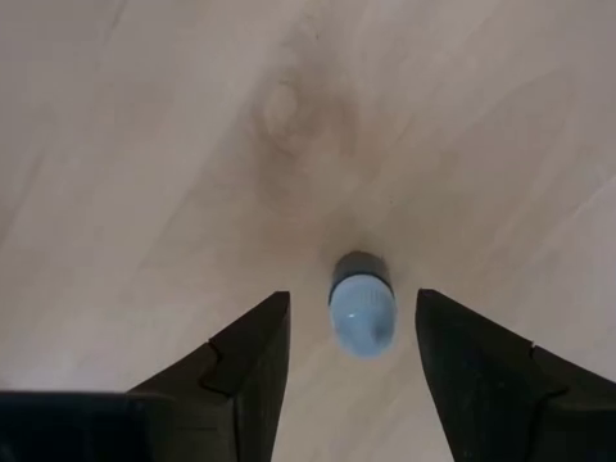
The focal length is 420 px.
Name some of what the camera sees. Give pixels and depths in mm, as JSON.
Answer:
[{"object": "pale-capped bottle", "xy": [362, 306], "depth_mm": 116}]

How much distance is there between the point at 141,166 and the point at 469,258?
11.0 centimetres

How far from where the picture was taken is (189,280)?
14.3 centimetres

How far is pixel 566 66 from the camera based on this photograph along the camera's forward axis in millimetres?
117

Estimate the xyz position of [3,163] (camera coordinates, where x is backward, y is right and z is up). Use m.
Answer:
(-0.141, -0.105, 0.023)

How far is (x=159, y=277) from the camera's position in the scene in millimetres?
144

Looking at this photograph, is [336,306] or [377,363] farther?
[377,363]

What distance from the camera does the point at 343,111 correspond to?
0.13 metres

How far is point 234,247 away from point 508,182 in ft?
0.29

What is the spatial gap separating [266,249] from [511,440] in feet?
0.30

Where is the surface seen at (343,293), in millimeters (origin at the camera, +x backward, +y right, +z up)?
(-122, 10, -18)

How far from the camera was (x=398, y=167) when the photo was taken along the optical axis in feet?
0.42

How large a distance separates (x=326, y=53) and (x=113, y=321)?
118 millimetres

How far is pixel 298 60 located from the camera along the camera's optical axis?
124 mm

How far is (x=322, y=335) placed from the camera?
0.14 m

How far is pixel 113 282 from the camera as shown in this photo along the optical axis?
0.15m

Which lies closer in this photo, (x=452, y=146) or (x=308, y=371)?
(x=452, y=146)

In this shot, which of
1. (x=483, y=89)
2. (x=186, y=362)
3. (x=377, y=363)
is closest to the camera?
(x=186, y=362)
